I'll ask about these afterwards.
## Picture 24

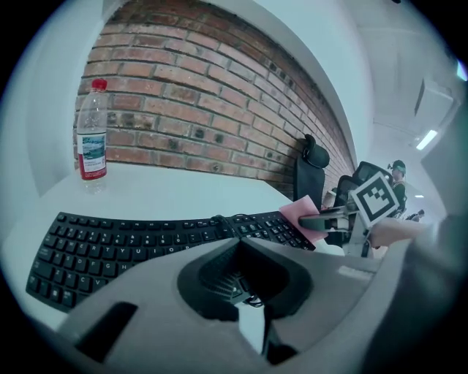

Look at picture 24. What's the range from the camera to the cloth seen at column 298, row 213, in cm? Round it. 24 centimetres
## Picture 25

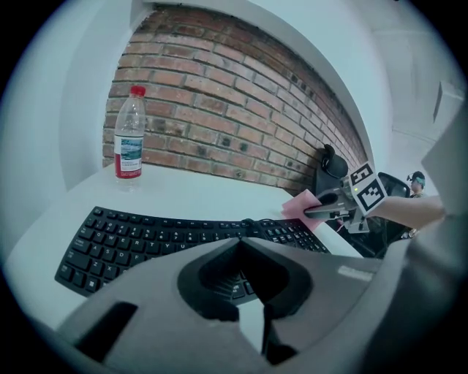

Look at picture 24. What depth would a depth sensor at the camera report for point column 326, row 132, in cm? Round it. 75 centimetres
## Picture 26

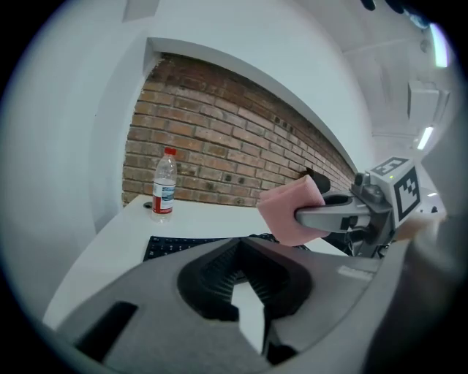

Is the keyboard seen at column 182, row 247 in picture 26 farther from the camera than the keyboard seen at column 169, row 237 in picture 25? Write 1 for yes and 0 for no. 1
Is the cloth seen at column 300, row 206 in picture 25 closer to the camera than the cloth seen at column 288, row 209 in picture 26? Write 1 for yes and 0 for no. 0
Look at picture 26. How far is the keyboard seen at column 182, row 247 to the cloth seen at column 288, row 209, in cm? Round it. 22 centimetres
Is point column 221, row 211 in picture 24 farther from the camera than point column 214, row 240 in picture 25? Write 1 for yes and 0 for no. 1
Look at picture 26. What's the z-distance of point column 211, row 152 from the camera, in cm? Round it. 51 centimetres
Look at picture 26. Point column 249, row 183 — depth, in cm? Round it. 63 centimetres
